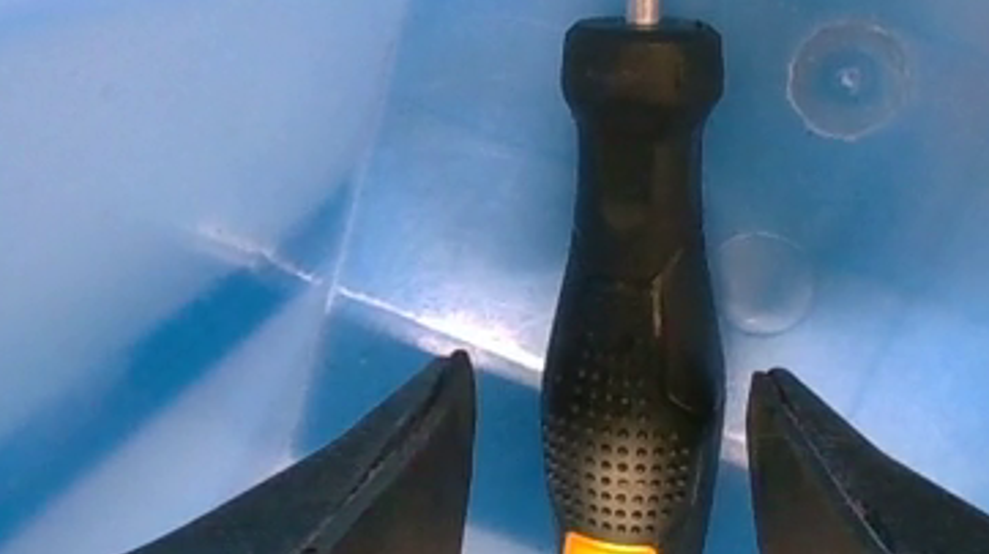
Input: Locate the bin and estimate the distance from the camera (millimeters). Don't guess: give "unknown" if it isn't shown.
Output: (96, 9), 86 mm
